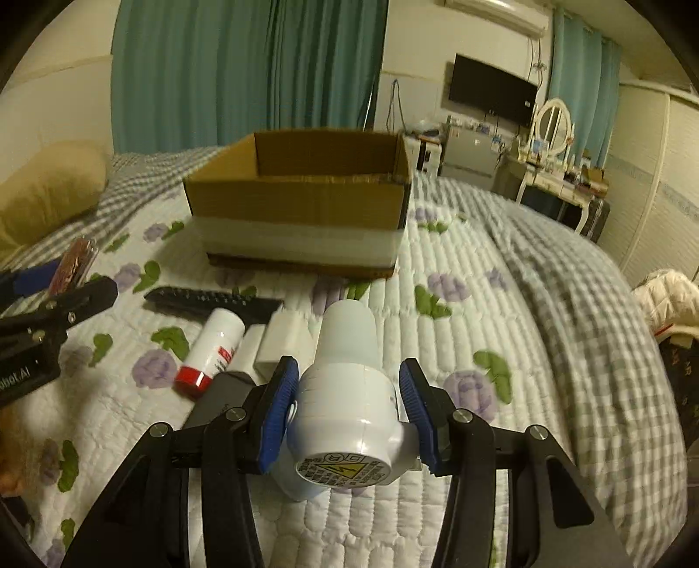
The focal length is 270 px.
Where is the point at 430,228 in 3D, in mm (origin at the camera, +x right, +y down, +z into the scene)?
(112, -89, 352)

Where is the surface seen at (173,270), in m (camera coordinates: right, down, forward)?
(-0.204, -0.027, 0.266)

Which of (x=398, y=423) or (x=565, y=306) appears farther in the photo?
(x=565, y=306)

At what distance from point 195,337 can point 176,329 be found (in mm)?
23

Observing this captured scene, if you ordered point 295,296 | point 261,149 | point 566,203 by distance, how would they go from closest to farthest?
1. point 295,296
2. point 261,149
3. point 566,203

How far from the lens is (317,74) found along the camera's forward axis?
1654 millimetres

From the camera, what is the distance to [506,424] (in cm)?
15.4

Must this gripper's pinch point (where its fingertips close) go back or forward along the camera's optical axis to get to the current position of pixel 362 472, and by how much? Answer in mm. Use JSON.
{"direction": "back", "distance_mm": 56}

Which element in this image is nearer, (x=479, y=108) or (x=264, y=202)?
(x=264, y=202)

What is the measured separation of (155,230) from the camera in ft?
0.999

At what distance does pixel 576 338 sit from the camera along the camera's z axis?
7.13 inches

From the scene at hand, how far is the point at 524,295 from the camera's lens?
0.247 m

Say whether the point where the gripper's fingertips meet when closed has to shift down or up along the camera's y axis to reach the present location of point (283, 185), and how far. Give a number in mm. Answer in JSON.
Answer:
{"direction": "up", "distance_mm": 123}

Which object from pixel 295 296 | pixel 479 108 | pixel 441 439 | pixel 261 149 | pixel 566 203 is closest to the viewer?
pixel 441 439

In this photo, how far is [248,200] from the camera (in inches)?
8.38

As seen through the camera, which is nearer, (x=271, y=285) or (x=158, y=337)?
(x=158, y=337)

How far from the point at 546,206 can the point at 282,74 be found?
99.63 inches

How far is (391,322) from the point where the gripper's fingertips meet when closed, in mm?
113

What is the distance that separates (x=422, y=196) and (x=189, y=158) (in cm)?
56.6

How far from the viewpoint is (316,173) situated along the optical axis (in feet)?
1.214

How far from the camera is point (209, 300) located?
228 mm

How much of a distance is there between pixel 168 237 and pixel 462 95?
2.190 m

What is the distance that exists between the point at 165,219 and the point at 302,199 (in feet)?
0.875

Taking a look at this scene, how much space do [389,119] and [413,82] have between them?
1.277 ft

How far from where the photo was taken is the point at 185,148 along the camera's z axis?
3.653ft

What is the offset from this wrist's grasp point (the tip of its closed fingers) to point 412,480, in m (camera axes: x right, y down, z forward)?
(0.039, 0.082, 0.008)

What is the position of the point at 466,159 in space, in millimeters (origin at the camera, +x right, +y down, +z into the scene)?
(811, -919, 1568)
